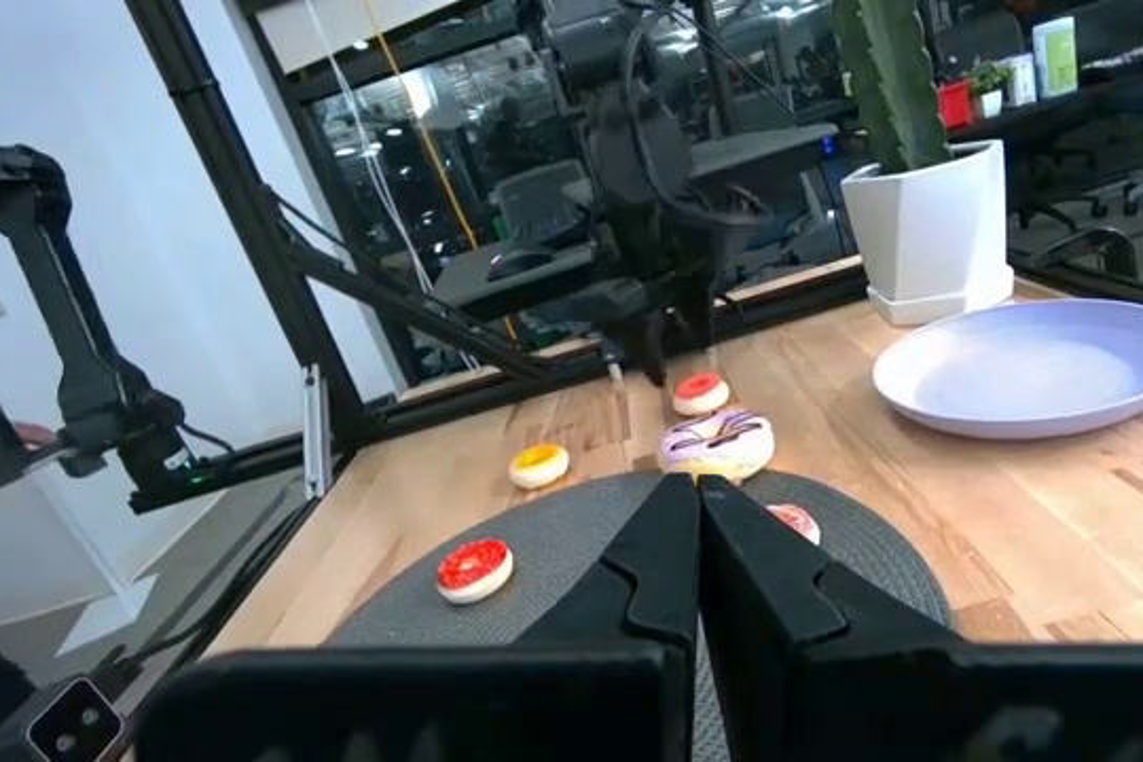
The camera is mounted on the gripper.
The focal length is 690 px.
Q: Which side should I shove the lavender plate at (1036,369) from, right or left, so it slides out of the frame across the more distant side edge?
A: Right.
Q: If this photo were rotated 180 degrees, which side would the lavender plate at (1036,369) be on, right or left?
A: Left.
